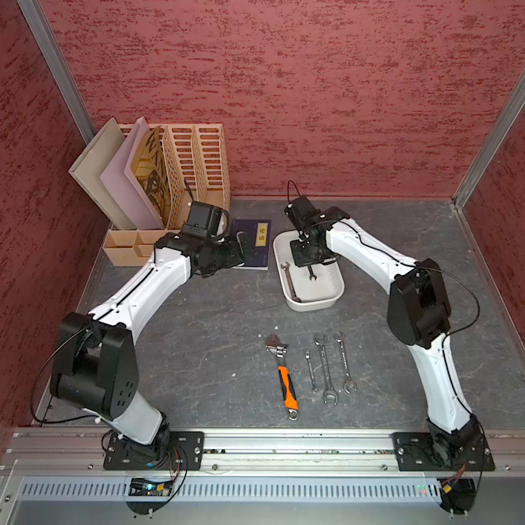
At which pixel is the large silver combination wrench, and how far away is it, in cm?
(331, 397), 82.4 cm
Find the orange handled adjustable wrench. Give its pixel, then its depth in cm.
(274, 345), 89.4 cm
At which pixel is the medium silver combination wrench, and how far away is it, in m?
(350, 384), 0.844 m
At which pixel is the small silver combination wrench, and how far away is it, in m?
(315, 387), 0.841 m
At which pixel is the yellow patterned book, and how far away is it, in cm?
(151, 170), 101.8 cm
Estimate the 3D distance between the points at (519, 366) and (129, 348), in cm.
94.4
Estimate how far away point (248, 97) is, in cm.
97.4
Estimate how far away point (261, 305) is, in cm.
97.6
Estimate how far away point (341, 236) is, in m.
0.680
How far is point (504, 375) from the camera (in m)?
0.867
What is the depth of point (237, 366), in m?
0.871
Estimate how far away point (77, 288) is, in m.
1.026
